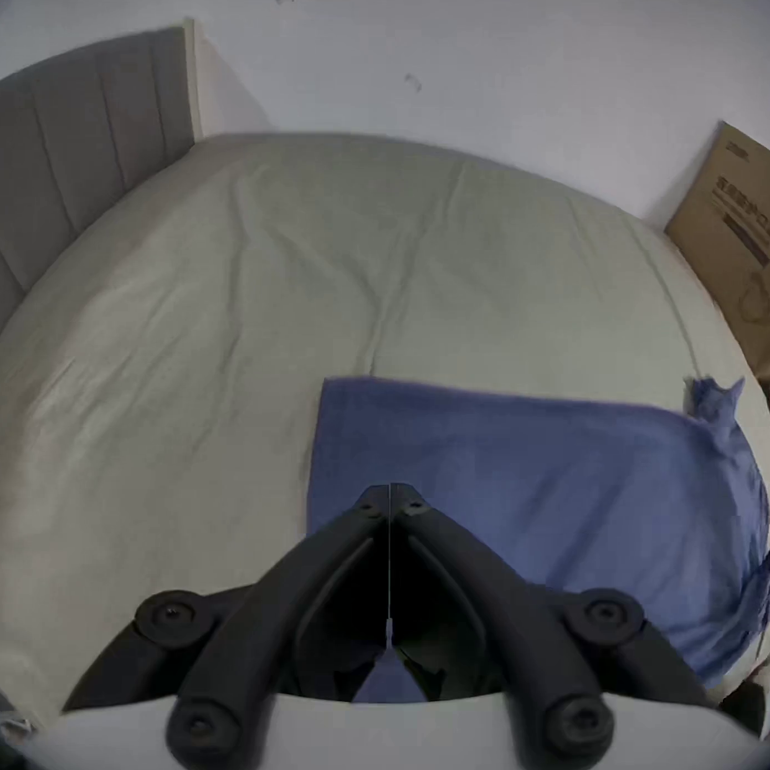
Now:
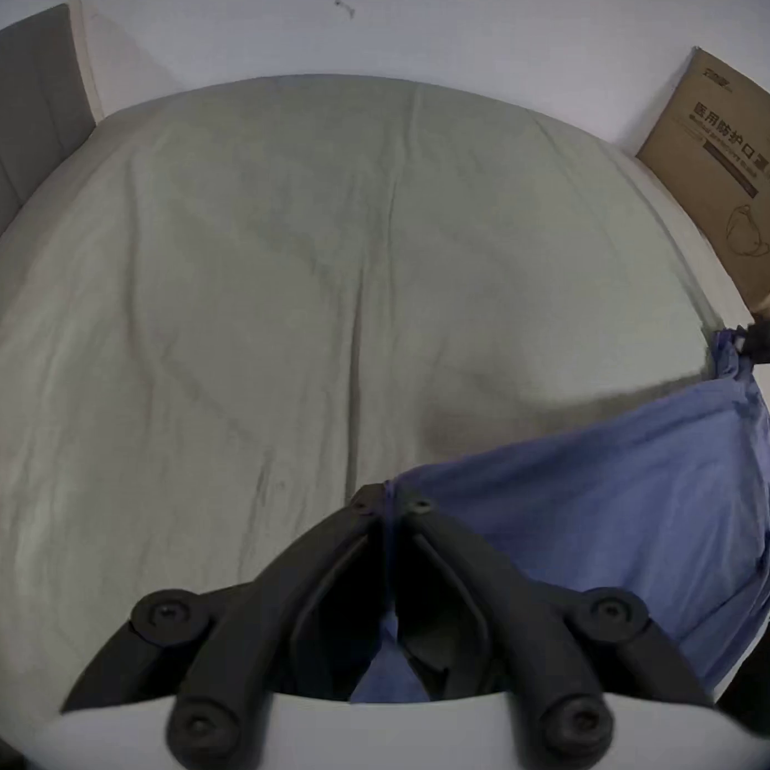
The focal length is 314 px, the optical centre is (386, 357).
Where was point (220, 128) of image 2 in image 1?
[304, 171]
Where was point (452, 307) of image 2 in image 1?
[454, 322]
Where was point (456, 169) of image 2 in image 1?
[481, 231]
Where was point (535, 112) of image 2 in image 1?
[568, 185]
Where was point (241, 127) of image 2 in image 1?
[322, 174]
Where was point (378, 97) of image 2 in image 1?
[431, 164]
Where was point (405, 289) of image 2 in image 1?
[423, 307]
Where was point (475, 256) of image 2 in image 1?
[479, 293]
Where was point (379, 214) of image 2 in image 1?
[415, 257]
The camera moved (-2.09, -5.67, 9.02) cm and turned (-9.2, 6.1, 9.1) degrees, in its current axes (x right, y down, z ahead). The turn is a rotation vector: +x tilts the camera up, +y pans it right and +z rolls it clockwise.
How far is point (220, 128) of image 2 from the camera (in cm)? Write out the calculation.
In image 1: (304, 171)
Lens distortion: too large to triangulate
Depth ≈ 31.4 cm
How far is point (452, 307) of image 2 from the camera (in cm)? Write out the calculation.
In image 1: (454, 322)
Lens distortion: small
Corrected for the turn = (454, 322) rotated by (9.2, -6.1, -9.1) degrees = (411, 263)
Disparity in y = 263 - 307 = -44 px
Pixels from centre = 263 - 357 = -94 px
Depth = (focal length * move down - pixels from centre * move ahead) / disparity = (314 * (-5.67) - (-94) * 9.02) / (-44) = (-1780.38 - (-847.88)) / (-44) = -932.5 / (-44) = 21.2 cm
